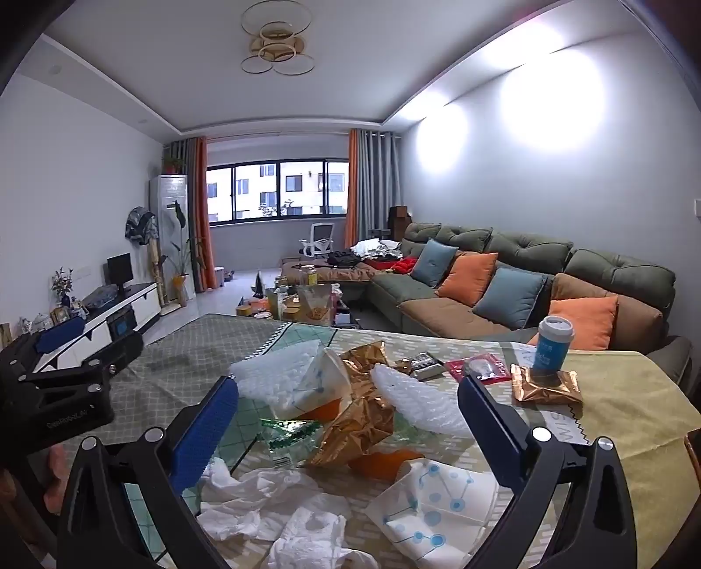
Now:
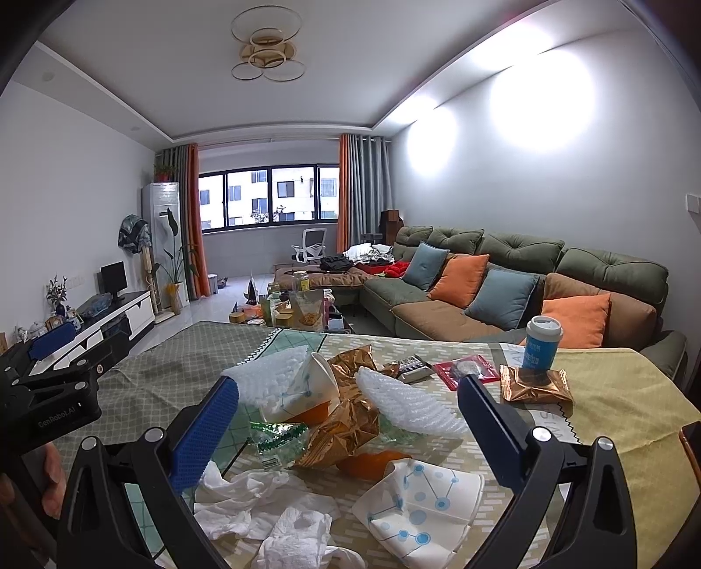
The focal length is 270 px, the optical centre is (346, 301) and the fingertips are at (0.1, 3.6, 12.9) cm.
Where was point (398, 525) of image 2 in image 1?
[413, 526]
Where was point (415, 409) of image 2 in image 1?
[433, 407]
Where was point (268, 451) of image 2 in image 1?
[280, 449]
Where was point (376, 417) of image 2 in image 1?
[391, 415]
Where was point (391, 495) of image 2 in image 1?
[407, 496]
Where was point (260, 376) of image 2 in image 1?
[270, 371]
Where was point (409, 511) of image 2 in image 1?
[424, 512]
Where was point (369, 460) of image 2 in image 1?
[383, 459]
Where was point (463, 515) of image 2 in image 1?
[478, 516]
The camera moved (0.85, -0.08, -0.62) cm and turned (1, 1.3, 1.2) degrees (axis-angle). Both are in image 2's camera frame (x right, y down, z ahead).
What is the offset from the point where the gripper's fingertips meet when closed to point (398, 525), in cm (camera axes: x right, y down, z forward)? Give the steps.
In image 1: (413, 526)
Lens distortion: too large to triangulate
Depth by eye ≈ 11.7 cm
Right of the camera ≈ 3.1 cm
Down from the camera ≈ 13.4 cm
Offset = (right, down, depth) − fingertips = (3.1, 13.4, 11.7) − (0.1, 3.6, 12.9) = (3.0, 9.8, -1.2) cm
Would the fingertips close on that exact spot? no
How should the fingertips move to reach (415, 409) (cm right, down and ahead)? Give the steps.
In image 1: (433, 407)
Lens distortion: too large to triangulate
Depth by eye ≈ 18.0 cm
Right of the camera ≈ 5.0 cm
Down from the camera ≈ 7.8 cm
Offset = (right, down, depth) − fingertips = (5.0, 7.8, 18.0) − (0.1, 3.6, 12.9) = (4.9, 4.2, 5.1) cm
Would the fingertips close on that exact spot? no
